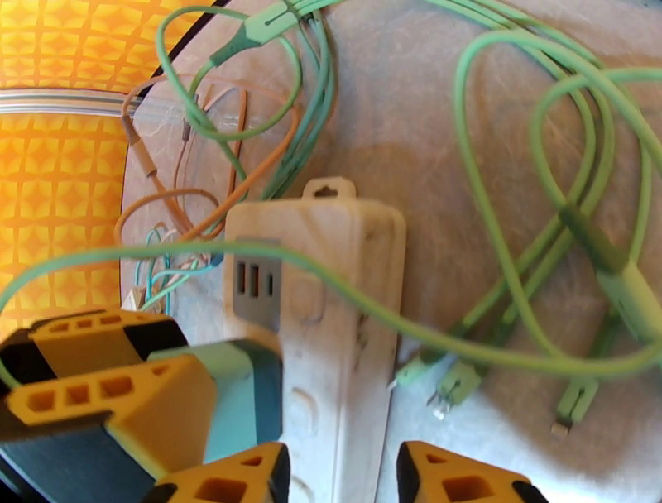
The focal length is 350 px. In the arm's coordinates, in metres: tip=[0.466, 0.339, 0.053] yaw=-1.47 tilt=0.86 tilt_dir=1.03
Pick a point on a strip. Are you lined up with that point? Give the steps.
Strip: at (339, 331)
Where the gripper would land if lowered vertically: (421, 404)
Error right in the image ~ -0.012 m
Error up in the image ~ 0.030 m
Image right, in the arm's axes = (cos(yaw), sin(yaw)) = (cos(-1.47), sin(-1.47)) = (0.101, -0.995)
Image up, in the arm's axes = (-sin(yaw), cos(yaw)) = (0.995, 0.101)
Move = error right * image right + error up * image up = -0.012 * (0.101, -0.995) + 0.030 * (0.995, 0.101) = (0.029, 0.015) m
Goal = tip + move = (0.466, 0.339) + (0.029, 0.015) = (0.495, 0.354) m
Distance to move = sqrt(0.029**2 + 0.015**2) = 0.033 m
Lined up (within 0.02 m)? 0.033 >= 0.02, so no
